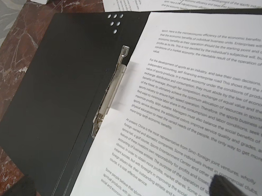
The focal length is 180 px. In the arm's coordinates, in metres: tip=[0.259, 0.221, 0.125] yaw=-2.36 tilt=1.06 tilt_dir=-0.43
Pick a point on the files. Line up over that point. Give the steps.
Files: pixel (230, 87)
Where the gripper would land: (177, 182)
Gap right in the picture ≈ 0.068 m
Gap up in the picture ≈ 0.082 m
Picture right, in the arm's axes = (cos(yaw), sin(yaw)) = (cos(-2.36), sin(-2.36)) = (-0.710, -0.704)
Picture up, in the arm's axes = (-sin(yaw), cos(yaw)) = (0.704, -0.710)
Move = gap right × picture right + gap up × picture up = 0.068 × (-0.710, -0.704) + 0.082 × (0.704, -0.710) = (0.009, -0.106) m
New position = tip + move = (0.259, 0.221) + (0.009, -0.106) = (0.268, 0.115) m
Length of the move = √(0.009² + (-0.106)²) = 0.106 m
Already lined up (within 0.02 m)? 0.106 ≥ 0.02, so no
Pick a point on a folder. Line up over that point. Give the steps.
Folder: pixel (66, 87)
Where the gripper would land: (177, 182)
Gap right in the picture ≈ -0.179 m
Gap up in the picture ≈ 0.145 m
Picture right, in the arm's axes = (cos(yaw), sin(yaw)) = (cos(-2.36), sin(-2.36)) = (-0.710, -0.704)
Picture up, in the arm's axes = (-sin(yaw), cos(yaw)) = (0.704, -0.710)
Move = gap right × picture right + gap up × picture up = -0.179 × (-0.710, -0.704) + 0.145 × (0.704, -0.710) = (0.229, 0.023) m
New position = tip + move = (0.259, 0.221) + (0.229, 0.023) = (0.488, 0.244) m
Length of the move = √(0.229² + 0.023²) = 0.230 m
Already lined up (within 0.02 m)? 0.230 ≥ 0.02, so no
